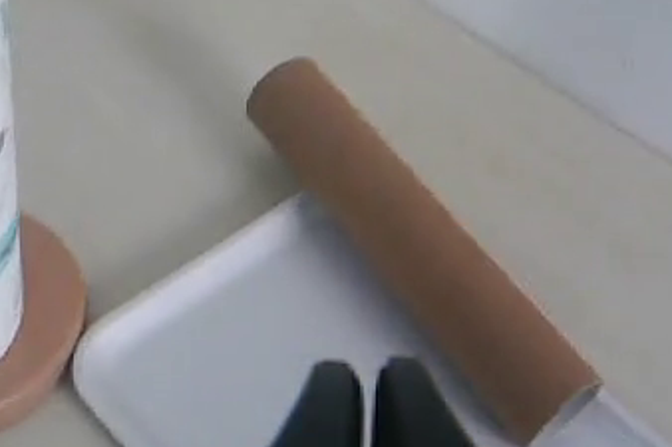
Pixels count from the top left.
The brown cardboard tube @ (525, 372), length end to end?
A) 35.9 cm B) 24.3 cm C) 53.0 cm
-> B
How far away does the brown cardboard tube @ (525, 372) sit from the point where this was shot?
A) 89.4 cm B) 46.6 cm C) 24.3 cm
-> B
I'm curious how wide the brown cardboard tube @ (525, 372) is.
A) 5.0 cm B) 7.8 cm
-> A
